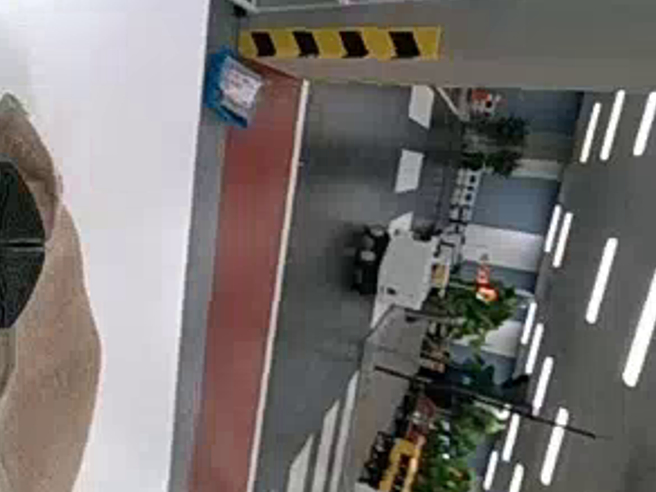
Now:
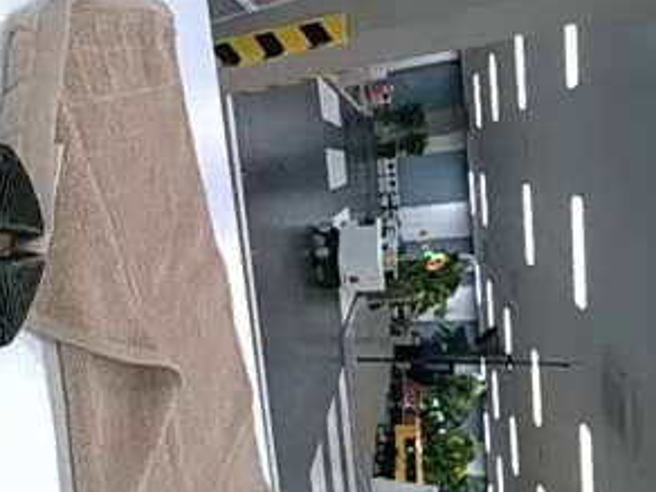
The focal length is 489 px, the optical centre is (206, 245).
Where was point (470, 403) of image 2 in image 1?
[481, 439]
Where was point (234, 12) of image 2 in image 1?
[322, 2]
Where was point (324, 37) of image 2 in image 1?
[412, 49]
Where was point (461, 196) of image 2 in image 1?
[539, 229]
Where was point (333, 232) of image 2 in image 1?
[384, 238]
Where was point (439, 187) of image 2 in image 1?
[518, 213]
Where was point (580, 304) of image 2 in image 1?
[628, 381]
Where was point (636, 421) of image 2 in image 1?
out of view
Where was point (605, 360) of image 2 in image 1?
[636, 446]
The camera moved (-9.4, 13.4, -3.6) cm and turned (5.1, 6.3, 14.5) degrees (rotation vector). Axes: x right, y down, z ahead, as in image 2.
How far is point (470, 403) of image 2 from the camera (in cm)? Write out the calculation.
Same point in image 1: (481, 439)
Lens distortion: small
With the camera's turn undone = (481, 439) rotated by (-5.1, -6.3, -14.5) degrees = (465, 410)
Disparity in y = 410 - 403 = 7 px, too small to triangulate
Depth ≈ 1152.1 cm
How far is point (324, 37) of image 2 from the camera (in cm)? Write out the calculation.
Same point in image 1: (412, 49)
Lens distortion: small
With the camera's turn undone = (412, 49) rotated by (-5.1, -6.3, -14.5) degrees = (300, 68)
Disparity in y = 68 - 37 = 31 px
Pixels from centre = 68 - 245 = -177 px
Depth = (focal length * move down - pixels from centre * move ahead) / disparity = (489 * 13.4 - (-177) * (-3.6)) / 31 = (6552.6 - 637.2) / 31 = 5915.4 / 31 = 190.8 cm
